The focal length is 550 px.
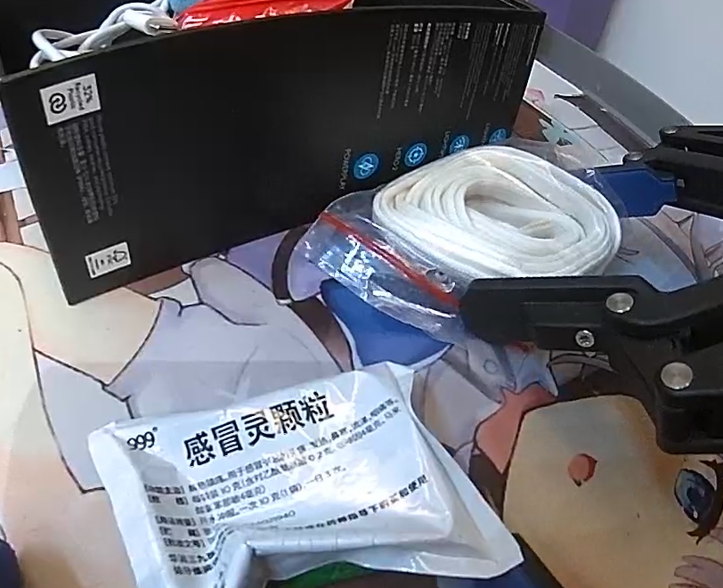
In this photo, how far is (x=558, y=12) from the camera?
1264 mm

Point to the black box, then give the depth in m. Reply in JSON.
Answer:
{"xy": [252, 144], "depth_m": 0.146}

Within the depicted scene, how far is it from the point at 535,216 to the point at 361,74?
0.233 feet

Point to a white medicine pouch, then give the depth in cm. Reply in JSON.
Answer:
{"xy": [297, 501], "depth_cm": 10.6}

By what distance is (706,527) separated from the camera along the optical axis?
13.1cm

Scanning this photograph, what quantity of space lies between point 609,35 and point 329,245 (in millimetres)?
1642

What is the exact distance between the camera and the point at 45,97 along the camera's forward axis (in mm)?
100

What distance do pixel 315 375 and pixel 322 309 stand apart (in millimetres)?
23

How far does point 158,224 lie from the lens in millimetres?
145

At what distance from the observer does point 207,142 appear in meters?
0.14

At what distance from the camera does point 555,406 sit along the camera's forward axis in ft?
0.49

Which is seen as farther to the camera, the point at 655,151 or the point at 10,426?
the point at 655,151

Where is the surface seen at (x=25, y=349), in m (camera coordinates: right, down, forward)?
(-0.093, 0.013, 0.131)

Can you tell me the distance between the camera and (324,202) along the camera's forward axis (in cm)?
18.0

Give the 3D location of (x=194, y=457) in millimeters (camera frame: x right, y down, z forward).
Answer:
(-36, 36, 112)

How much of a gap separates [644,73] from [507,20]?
155.1 cm

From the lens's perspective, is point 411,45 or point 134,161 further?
point 411,45

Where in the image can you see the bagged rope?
[491,215]

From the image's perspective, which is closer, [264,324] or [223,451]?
[223,451]

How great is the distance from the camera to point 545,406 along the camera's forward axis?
149 mm
